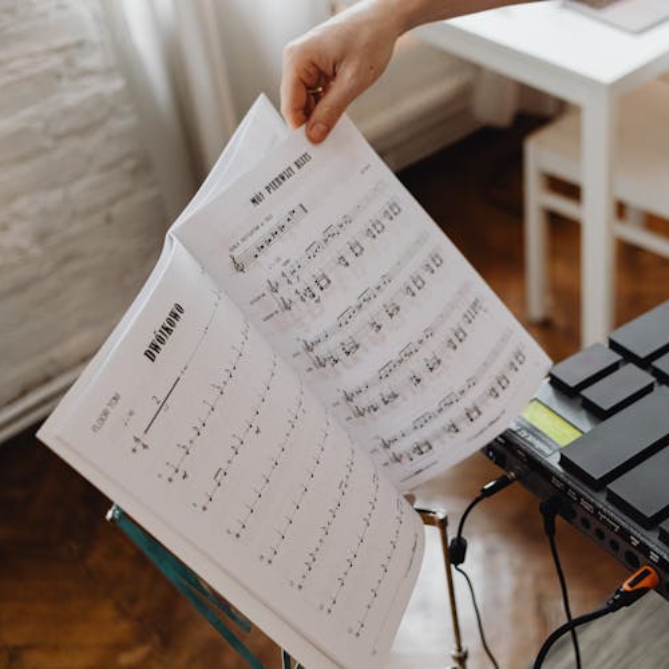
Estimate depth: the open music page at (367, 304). 128 cm
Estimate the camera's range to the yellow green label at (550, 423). 141 cm
